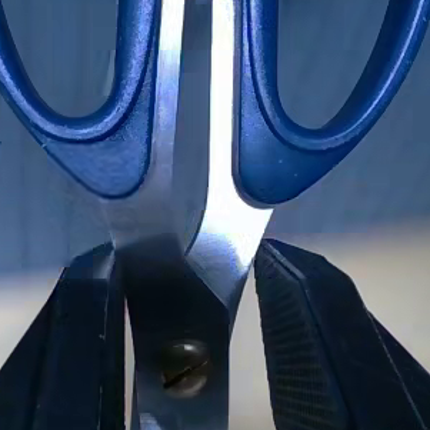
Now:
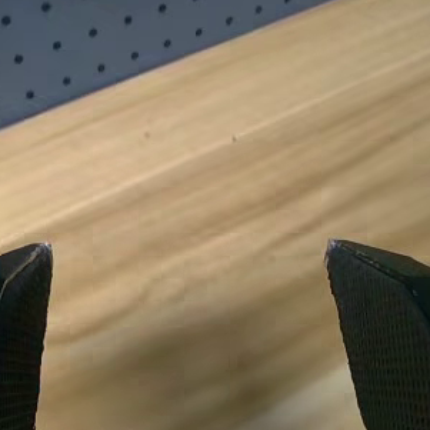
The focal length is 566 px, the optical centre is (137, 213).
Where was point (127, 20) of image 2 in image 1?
hidden
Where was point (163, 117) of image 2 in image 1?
hidden
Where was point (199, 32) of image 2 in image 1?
hidden
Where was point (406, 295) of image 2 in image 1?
on the gripper
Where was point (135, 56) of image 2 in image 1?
hidden
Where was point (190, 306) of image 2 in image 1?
out of view
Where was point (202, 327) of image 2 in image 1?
out of view
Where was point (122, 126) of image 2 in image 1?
hidden
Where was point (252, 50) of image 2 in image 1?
hidden
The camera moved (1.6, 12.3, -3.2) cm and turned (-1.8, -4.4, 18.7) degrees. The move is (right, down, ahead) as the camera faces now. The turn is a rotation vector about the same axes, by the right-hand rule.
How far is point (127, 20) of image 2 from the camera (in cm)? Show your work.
Same point in image 1: hidden, so can't triangulate
Depth ≈ 37.2 cm
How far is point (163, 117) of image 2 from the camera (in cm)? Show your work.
Same point in image 1: hidden, so can't triangulate
Depth ≈ 33.8 cm
